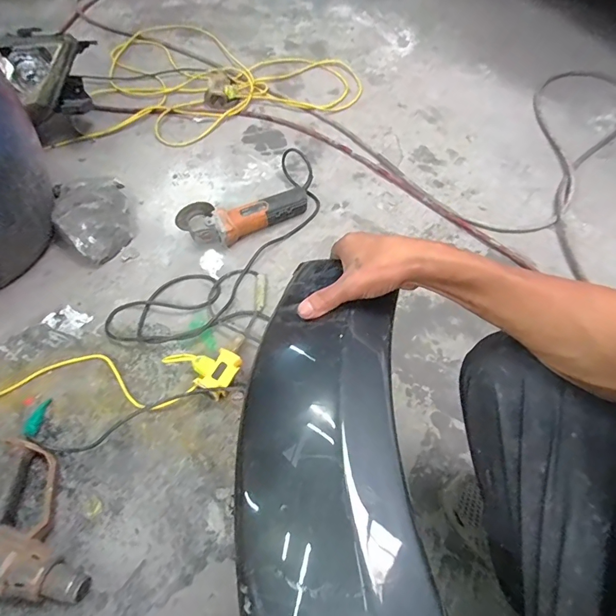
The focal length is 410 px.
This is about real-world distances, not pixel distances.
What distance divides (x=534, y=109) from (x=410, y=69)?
1.284ft

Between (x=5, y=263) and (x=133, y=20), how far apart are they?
3.654ft

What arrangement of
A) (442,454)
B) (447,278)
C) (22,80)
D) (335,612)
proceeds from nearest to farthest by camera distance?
(335,612) → (447,278) → (442,454) → (22,80)

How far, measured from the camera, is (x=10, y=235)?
0.767 metres

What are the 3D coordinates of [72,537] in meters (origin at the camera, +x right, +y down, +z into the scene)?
(-0.373, 0.363, 0.644)

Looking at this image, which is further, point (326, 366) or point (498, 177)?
point (498, 177)

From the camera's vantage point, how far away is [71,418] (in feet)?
2.441

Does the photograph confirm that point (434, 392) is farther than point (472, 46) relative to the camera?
No

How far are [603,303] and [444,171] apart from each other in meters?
0.820

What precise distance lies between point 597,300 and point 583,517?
0.580ft

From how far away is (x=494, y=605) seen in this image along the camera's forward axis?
22.84 inches

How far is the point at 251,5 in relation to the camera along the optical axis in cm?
146.8

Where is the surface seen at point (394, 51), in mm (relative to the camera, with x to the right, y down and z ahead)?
(285, -840, 1334)

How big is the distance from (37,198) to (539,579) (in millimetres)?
961

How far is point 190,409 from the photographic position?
29.07 inches

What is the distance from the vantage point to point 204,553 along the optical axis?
62.9cm

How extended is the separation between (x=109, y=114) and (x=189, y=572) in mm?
1137

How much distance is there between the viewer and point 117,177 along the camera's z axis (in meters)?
1.027

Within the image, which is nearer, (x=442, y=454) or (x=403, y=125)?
(x=442, y=454)

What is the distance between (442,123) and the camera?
45.43 inches

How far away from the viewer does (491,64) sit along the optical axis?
1.281 m

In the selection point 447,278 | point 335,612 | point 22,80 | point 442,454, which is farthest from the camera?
point 22,80

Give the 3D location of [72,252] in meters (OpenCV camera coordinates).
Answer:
(-0.530, -0.124, 0.915)
